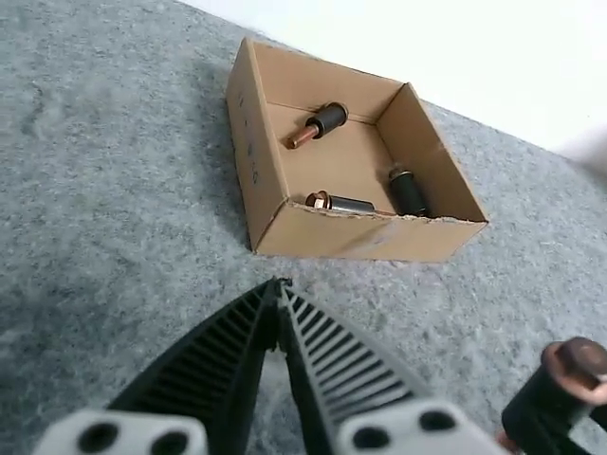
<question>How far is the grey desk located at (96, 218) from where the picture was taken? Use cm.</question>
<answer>Close to 22 centimeters.</answer>
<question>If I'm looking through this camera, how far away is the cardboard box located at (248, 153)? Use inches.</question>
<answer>It's roughly 10 inches from the lens.</answer>
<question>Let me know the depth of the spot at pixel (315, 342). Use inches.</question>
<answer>Estimated at 4 inches.</answer>
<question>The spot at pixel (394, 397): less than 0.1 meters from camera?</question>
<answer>Yes</answer>
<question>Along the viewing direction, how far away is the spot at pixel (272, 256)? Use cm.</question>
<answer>25 centimeters from the camera.</answer>
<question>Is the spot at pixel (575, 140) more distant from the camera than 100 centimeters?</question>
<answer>No</answer>
